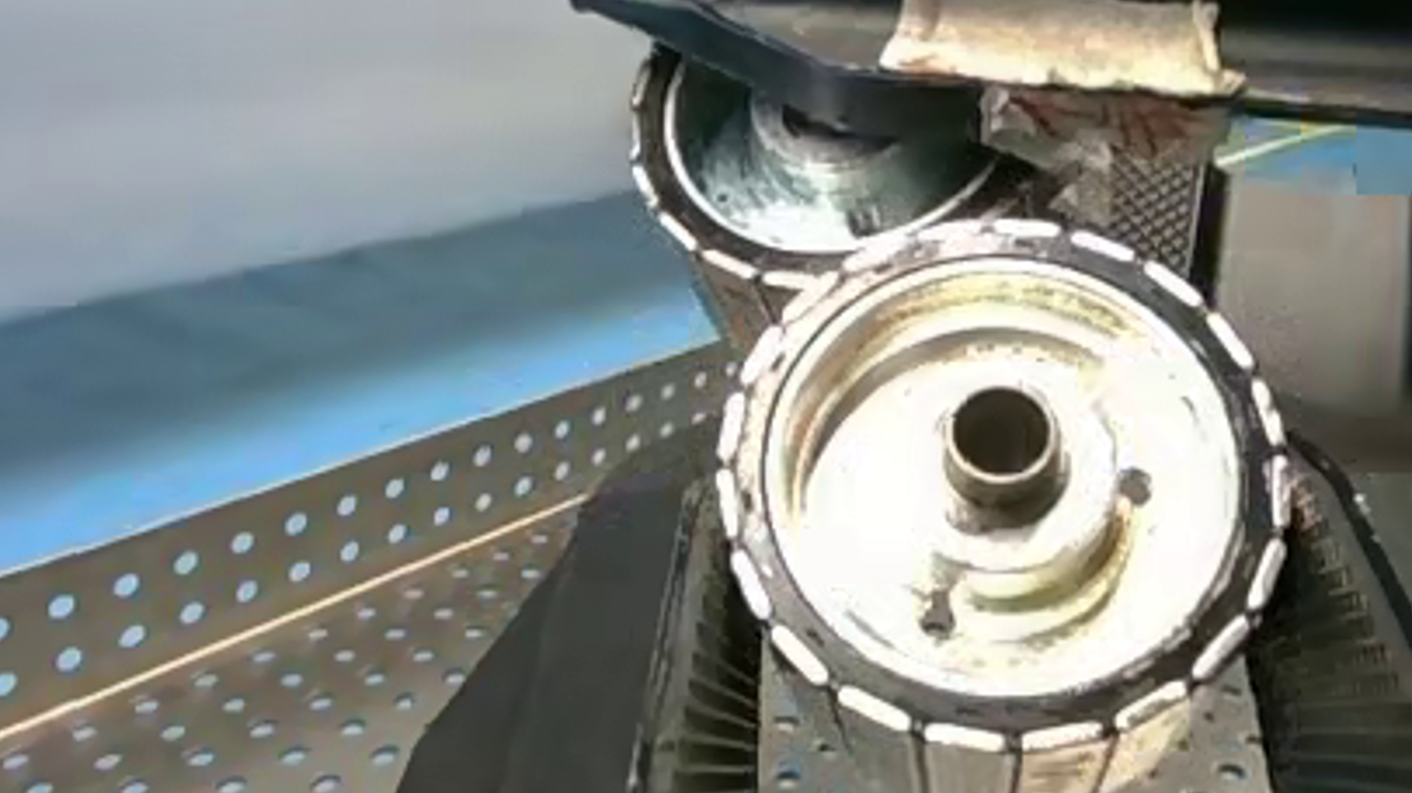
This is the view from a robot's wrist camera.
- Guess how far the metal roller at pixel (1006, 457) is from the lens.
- 8.6 cm
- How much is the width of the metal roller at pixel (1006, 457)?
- 3.4 cm
